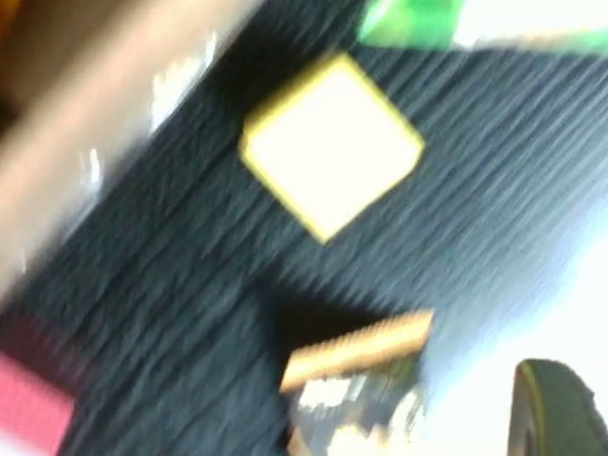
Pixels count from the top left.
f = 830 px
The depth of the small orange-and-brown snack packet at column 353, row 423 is 0.29 metres.
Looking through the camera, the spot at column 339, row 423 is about 0.29 metres away.
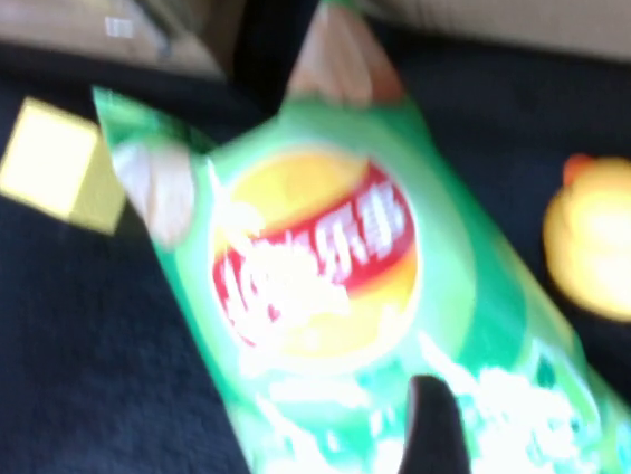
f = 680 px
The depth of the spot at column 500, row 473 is 0.21 metres.
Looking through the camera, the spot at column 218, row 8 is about 0.27 metres away.
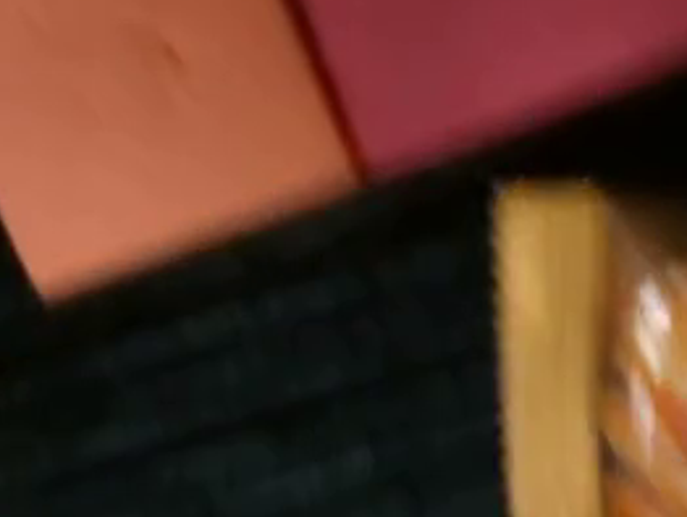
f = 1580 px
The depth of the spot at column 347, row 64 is 0.16 metres.
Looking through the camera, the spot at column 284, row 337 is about 0.20 metres away.
